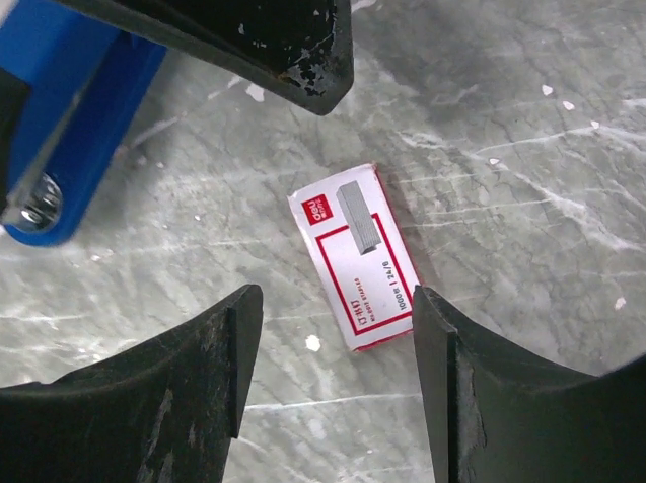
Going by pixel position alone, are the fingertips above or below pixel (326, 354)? In the picture, the fingertips are above pixel (326, 354).
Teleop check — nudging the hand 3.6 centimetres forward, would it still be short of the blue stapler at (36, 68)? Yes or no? yes
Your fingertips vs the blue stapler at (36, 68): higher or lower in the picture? In the picture, the fingertips appear lower than the blue stapler at (36, 68).
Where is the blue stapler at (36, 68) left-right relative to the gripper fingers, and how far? 102 millimetres left, more or less.
